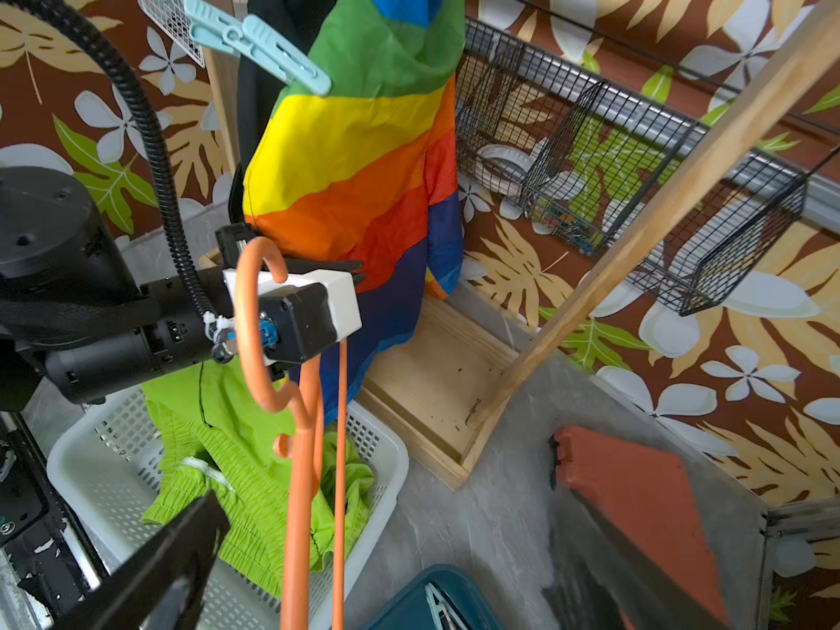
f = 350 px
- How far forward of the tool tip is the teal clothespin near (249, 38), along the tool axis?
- 8.5 in.
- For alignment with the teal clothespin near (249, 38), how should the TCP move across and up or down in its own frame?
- 3.5 in to the left and 5.3 in up.
